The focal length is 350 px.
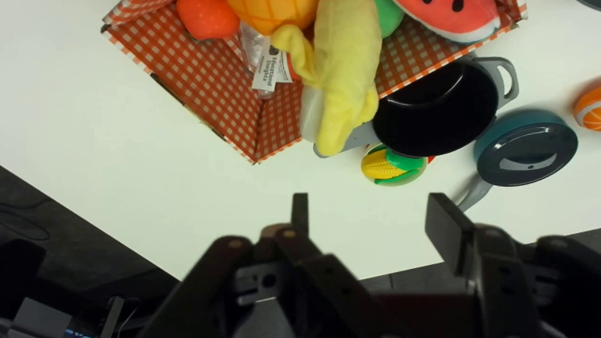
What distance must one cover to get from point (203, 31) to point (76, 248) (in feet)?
7.78

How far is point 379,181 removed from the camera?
452mm

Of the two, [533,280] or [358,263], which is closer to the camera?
[533,280]

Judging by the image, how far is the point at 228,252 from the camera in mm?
111

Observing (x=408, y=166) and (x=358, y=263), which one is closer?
(x=408, y=166)

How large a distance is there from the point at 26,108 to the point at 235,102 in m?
0.28

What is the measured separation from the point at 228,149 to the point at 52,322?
2.69 m

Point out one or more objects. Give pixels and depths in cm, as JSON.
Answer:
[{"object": "lidded pan", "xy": [527, 150], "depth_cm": 42.9}, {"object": "corn toy", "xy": [389, 165], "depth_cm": 42.9}, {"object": "dark pot", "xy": [437, 110], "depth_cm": 40.4}, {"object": "yellow plush", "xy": [349, 65], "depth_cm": 25.7}]

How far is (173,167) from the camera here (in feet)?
1.68

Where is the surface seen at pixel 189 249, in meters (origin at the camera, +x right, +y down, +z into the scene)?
(-0.216, 0.157, 0.678)

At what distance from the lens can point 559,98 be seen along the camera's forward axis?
16.28 inches

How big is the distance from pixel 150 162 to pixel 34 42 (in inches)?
7.61

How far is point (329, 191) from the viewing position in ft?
1.79

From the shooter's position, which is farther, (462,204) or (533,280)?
(462,204)

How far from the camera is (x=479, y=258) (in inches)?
3.98

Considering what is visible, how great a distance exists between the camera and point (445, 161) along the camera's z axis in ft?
1.62

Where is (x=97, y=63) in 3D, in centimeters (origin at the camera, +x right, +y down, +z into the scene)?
(-22.9, -11.8, 39.2)

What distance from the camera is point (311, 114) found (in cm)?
28.2
